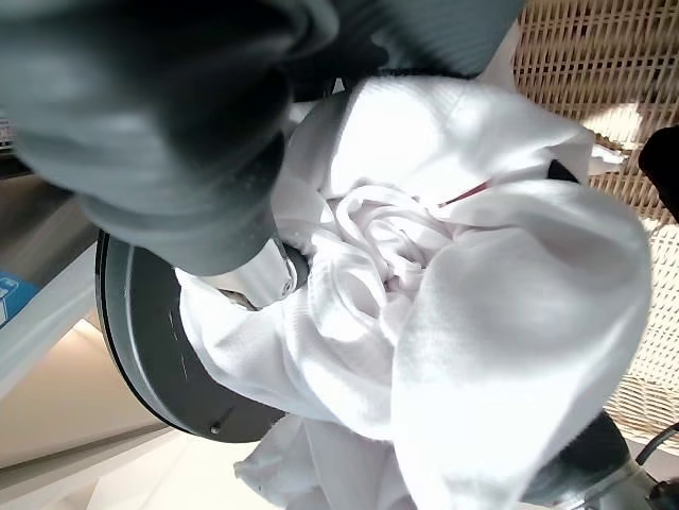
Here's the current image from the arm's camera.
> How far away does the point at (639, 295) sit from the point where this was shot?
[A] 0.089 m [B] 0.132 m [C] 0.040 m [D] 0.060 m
[A]
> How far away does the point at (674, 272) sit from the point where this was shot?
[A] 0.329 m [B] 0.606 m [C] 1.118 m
[A]
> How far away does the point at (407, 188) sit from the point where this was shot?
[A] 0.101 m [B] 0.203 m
[A]
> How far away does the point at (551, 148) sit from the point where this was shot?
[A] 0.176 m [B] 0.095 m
[B]
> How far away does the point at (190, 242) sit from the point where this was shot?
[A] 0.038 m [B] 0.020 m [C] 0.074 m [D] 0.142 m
[C]
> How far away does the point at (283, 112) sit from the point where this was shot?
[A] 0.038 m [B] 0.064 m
[B]
